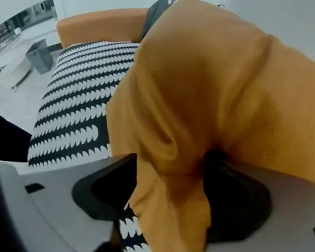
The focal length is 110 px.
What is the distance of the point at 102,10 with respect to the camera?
0.392m

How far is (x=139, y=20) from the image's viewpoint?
0.451m

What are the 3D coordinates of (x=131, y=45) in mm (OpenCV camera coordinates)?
(-145, -394, 484)

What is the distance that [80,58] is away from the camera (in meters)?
0.413

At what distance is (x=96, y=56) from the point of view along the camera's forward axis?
41.8cm

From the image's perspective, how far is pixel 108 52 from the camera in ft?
1.438

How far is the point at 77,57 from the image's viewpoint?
41.8 centimetres

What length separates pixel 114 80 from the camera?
1.152ft

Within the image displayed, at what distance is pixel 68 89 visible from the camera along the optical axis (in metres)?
0.317

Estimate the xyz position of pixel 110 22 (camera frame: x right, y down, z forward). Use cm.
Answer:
(-26.5, -51.7, 42.7)

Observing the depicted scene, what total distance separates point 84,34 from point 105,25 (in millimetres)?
125

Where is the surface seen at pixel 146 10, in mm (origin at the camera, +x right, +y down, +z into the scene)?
(-77, -611, 425)

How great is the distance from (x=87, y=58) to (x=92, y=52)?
4.9cm

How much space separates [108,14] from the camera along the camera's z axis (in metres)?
0.400
